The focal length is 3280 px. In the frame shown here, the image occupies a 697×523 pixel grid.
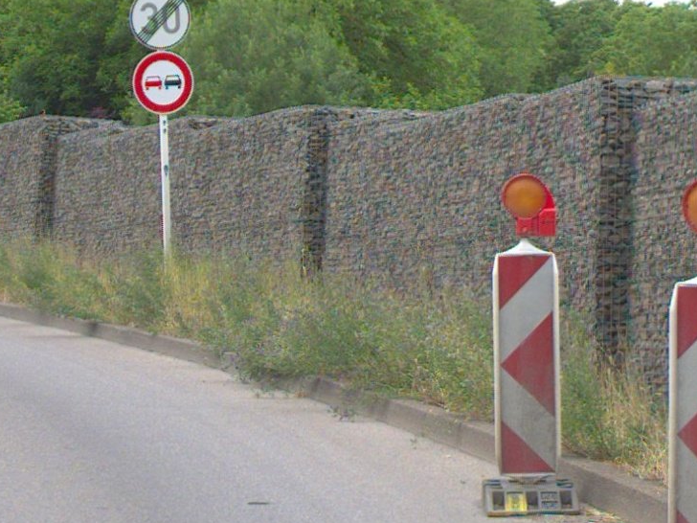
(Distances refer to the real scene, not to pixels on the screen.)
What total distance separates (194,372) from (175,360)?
1.35 m

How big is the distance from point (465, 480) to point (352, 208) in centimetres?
1278

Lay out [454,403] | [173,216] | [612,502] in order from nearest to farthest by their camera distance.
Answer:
[612,502], [454,403], [173,216]

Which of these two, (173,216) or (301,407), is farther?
(173,216)

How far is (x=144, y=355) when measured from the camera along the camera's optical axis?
2741cm

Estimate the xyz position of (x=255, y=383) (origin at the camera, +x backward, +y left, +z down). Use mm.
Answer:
(-24566, 697, 904)

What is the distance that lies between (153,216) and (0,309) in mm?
1953

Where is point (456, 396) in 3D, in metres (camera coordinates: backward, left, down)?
(-19.96, -0.65, 0.81)

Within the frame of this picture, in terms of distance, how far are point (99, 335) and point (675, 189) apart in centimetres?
1196

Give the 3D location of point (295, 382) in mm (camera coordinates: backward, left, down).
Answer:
(-23641, 382, 870)

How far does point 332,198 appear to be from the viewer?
2952 cm

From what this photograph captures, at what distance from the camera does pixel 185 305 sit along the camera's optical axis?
28861mm

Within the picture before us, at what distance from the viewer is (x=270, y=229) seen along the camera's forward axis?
28614mm

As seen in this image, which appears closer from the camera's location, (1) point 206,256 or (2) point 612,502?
(2) point 612,502

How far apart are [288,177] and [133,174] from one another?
5801 millimetres

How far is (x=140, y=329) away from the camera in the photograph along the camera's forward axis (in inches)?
1164

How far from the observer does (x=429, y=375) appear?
2102cm

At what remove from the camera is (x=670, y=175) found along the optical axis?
63.4 ft

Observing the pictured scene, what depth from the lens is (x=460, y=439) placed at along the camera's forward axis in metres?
18.9

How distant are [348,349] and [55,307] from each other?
41.9 feet

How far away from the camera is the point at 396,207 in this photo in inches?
1110

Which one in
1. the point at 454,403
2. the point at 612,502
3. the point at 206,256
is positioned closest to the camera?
the point at 612,502
